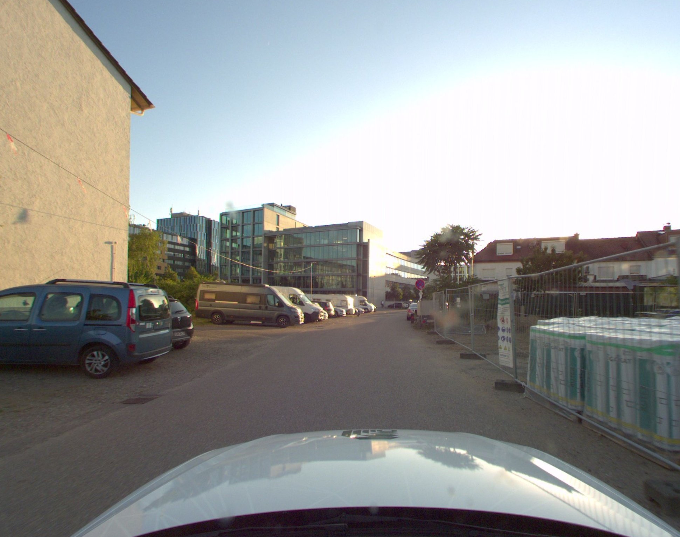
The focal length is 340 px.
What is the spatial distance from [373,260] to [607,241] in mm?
47345

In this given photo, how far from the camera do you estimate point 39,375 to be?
6.81 metres

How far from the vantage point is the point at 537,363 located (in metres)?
4.82

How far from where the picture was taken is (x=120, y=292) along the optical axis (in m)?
6.99

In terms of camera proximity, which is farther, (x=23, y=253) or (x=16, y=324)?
(x=23, y=253)

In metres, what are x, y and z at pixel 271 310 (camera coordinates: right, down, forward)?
(-3.96, 2.53, 20.37)

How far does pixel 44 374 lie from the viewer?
6887mm

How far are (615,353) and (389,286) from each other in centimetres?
7181

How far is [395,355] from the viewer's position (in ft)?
30.9

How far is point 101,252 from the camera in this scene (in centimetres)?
1387

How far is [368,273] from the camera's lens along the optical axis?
74.5 metres

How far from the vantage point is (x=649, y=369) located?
2.94 meters

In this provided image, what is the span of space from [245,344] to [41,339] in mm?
5871

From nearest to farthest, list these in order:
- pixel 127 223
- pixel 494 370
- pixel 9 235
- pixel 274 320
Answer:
1. pixel 494 370
2. pixel 9 235
3. pixel 127 223
4. pixel 274 320

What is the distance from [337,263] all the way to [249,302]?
192ft

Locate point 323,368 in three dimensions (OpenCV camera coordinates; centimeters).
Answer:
(-36, 228, 769)

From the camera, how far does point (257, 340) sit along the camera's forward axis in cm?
1326

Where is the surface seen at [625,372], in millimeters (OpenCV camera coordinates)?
(2979, 1064, 3224)

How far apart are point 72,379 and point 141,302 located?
1.79 meters

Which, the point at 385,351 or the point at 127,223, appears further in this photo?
the point at 127,223

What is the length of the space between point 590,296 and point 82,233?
24228 millimetres

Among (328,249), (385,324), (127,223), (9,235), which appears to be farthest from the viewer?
(328,249)

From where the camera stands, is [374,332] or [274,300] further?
[274,300]
